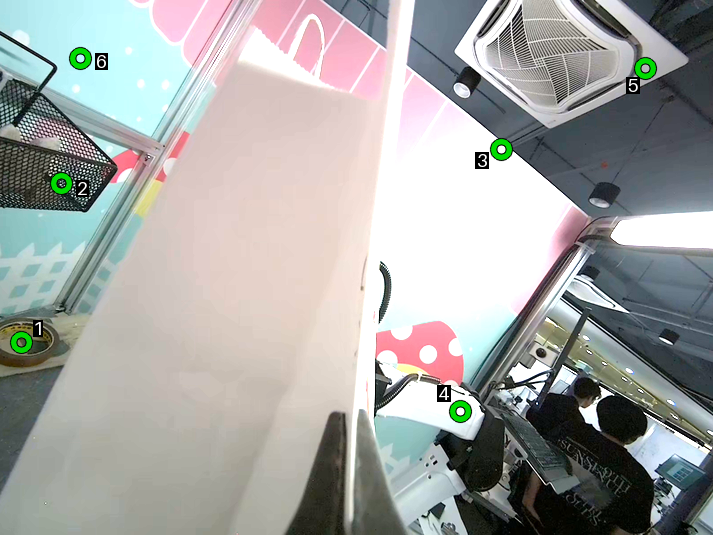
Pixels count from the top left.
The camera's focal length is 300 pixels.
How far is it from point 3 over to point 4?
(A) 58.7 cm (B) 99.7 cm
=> A
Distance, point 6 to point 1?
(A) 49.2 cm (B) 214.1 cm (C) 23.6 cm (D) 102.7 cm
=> A
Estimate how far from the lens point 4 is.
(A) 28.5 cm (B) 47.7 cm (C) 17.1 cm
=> B
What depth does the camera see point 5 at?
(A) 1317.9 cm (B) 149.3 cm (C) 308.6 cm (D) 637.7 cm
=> B
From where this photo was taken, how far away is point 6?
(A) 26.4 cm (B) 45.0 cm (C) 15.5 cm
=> B
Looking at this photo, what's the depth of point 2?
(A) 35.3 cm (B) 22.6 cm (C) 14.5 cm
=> A
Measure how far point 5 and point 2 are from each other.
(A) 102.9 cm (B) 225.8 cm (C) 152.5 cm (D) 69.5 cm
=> B
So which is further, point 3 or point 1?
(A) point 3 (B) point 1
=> A
